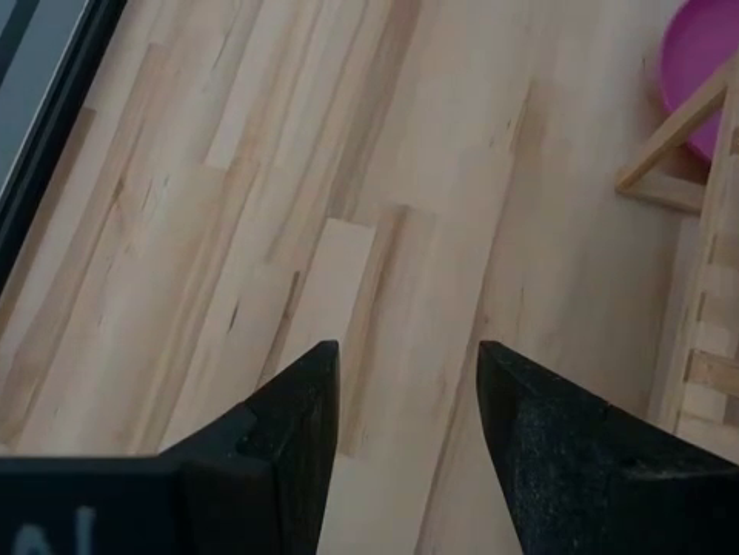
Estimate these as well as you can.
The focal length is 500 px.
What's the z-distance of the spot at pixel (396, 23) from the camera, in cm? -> about 44.8 centimeters
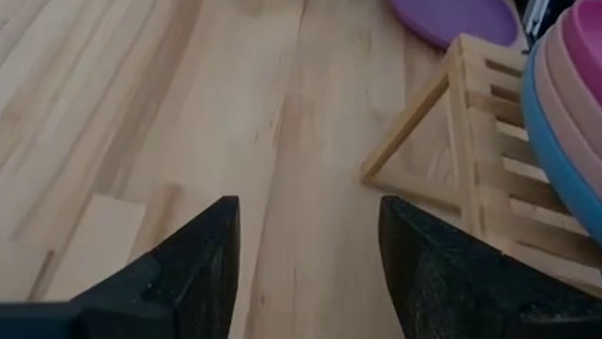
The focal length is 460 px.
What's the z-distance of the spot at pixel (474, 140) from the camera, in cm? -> about 25.5 centimeters
